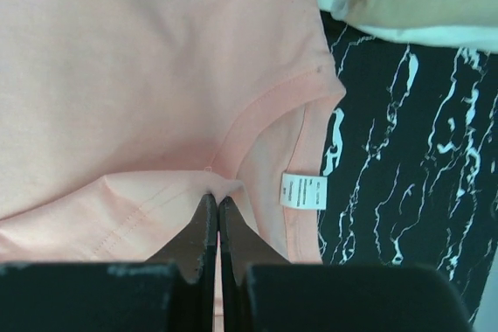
The length of the white tag near (x=302, y=192) is about 0.03 meters.
